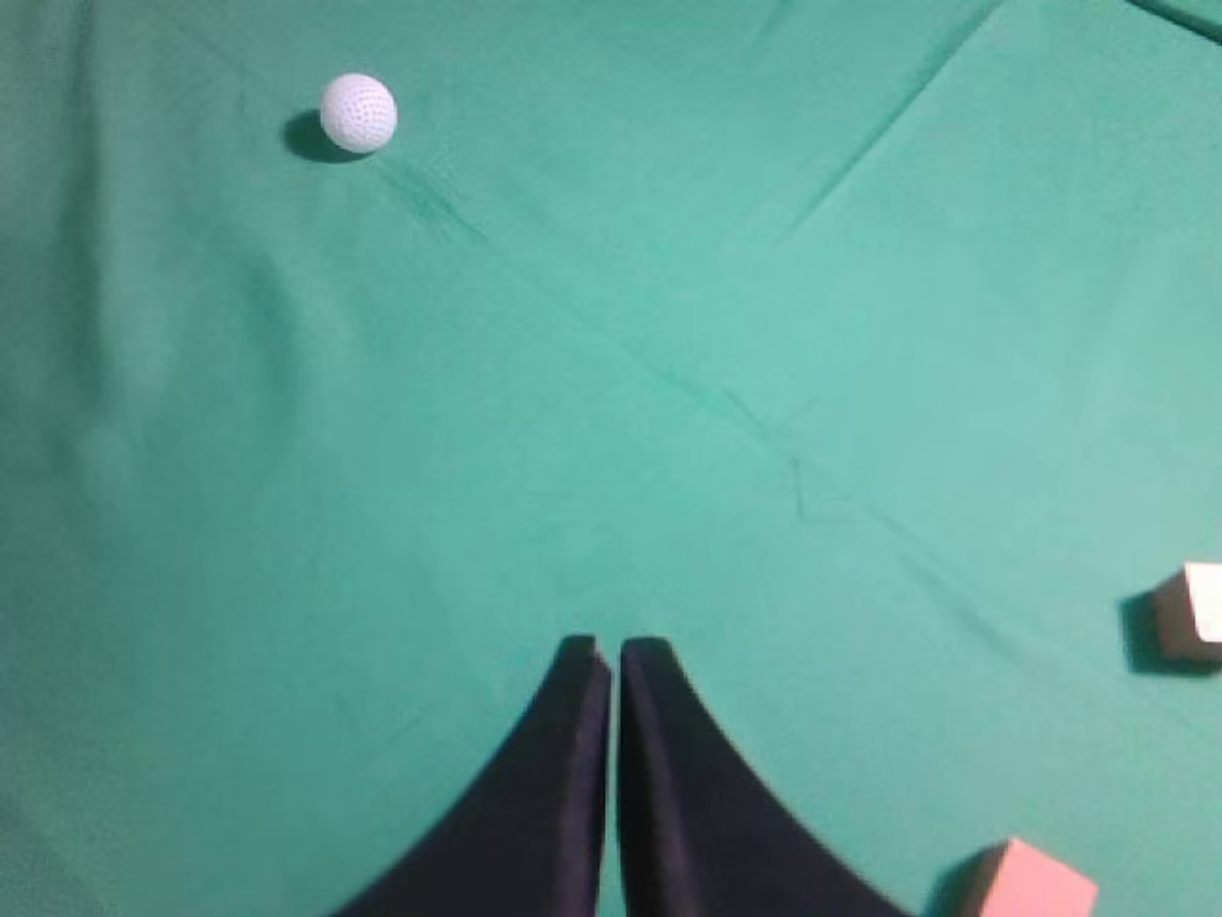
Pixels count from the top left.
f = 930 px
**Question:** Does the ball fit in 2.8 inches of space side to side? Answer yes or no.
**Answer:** yes

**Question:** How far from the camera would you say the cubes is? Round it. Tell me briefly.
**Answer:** Depth: 13 inches.

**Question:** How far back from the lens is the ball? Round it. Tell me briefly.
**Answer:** Close to 20 inches.

